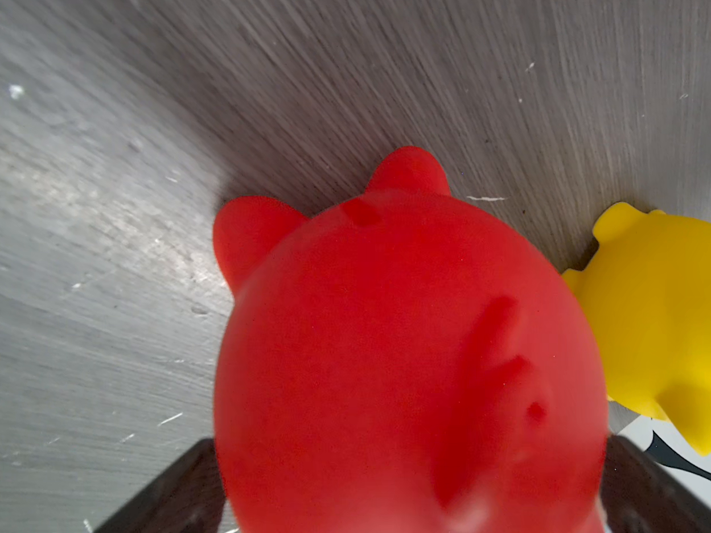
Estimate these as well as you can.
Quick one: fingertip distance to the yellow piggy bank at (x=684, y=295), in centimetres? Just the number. 16.9
